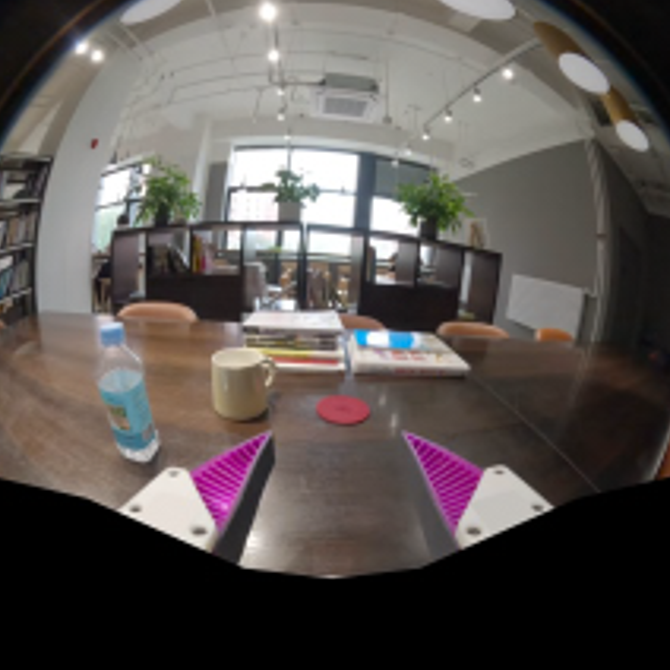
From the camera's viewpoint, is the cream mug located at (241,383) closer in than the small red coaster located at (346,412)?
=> Yes.
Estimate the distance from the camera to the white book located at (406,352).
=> 66 cm.
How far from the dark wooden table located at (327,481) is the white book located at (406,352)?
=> 43 cm.
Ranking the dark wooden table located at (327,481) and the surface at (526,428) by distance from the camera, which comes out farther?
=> The surface at (526,428).
